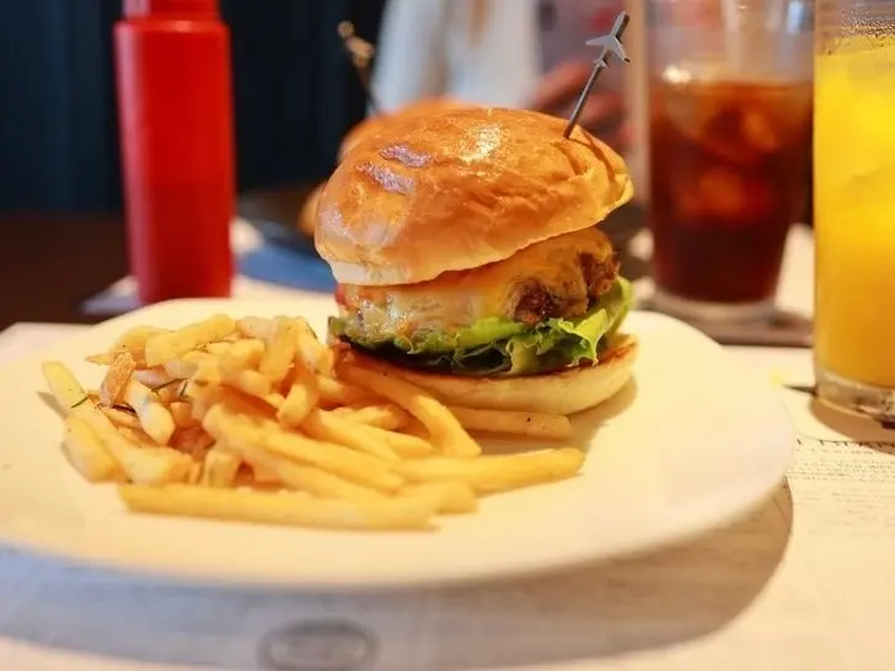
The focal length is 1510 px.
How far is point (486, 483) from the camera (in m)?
0.453
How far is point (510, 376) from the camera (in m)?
0.512
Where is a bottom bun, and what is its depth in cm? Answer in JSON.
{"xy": [528, 386], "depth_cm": 51.3}
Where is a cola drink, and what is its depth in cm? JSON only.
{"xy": [725, 186], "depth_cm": 69.5}
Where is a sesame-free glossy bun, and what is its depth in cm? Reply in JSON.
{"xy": [462, 194], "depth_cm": 50.4}
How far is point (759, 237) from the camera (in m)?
0.700
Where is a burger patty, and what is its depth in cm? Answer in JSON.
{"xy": [489, 291], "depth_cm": 51.1}
